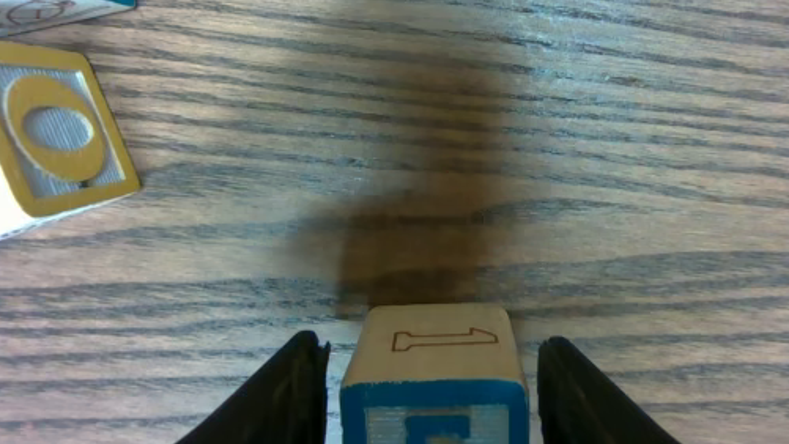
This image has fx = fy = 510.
How far does the butterfly cube at pixel (37, 161) sit to either side of the jaws in centimeters? No need to be exact. Write numbers in words. Left seven centimetres
Report the butterfly cube at pixel (37, 161)'s offset above or below the gripper's aim line in the gripper's own frame. In centimeters, please. No need to be exact. Write numbers in words. Up four centimetres
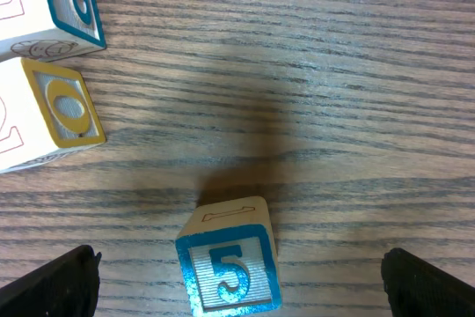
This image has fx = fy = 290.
How far does the butterfly cube at pixel (45, 30) sit to either side of the jaws in centimeters? No need to be exact. Write numbers in words. Left six centimetres
Report the butterfly cube at pixel (45, 30)'s offset above or below the gripper's aim line in the gripper's own frame. In centimeters, please. No need to be exact. Write numbers in words. Up seven centimetres
